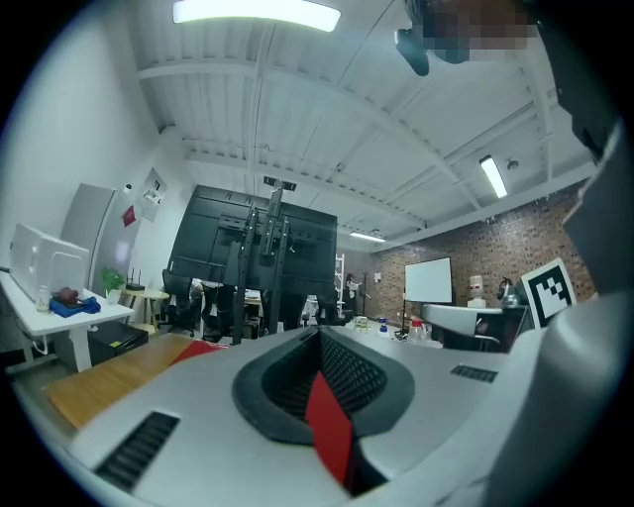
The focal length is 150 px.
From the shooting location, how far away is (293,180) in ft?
8.652

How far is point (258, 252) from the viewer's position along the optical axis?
1037 millimetres

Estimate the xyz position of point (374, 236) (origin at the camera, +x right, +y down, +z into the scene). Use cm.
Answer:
(192.9, -52.1, 475.0)

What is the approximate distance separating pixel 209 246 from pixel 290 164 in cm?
220.1

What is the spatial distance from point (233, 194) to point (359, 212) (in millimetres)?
3507

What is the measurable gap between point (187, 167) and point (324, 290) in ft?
10.897

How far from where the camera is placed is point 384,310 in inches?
183.30

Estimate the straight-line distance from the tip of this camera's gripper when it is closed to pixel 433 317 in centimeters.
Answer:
15.9

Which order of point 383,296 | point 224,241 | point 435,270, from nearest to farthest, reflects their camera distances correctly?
point 224,241 → point 435,270 → point 383,296

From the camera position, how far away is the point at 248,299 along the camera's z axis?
8.295 ft

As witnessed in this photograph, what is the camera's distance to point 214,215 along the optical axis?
1.010 metres

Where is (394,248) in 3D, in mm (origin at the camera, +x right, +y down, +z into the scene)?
(2818, -141, 5052)

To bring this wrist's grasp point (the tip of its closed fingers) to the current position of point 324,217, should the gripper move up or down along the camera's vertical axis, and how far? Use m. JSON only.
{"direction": "up", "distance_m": 0.375}

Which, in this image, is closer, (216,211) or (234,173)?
(216,211)

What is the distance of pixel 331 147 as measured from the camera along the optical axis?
2.065 meters

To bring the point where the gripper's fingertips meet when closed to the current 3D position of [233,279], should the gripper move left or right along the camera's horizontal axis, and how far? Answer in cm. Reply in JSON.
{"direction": "left", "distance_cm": 56.6}

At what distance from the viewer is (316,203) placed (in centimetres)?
373.0

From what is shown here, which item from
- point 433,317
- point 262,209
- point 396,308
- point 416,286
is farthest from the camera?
point 396,308

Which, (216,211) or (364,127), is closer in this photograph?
(216,211)

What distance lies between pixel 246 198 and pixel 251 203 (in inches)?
2.65

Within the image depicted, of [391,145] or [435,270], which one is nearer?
[391,145]

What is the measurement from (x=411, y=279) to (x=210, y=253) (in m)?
4.263

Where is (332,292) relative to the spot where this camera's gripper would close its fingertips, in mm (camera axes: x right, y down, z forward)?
(123, 278, 1085)

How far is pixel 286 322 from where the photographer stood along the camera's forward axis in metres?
1.643

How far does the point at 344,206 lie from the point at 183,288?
3.863m

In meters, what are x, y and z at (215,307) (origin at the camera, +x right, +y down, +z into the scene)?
(-1.429, 0.790, 1.836)

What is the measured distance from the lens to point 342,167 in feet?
8.179
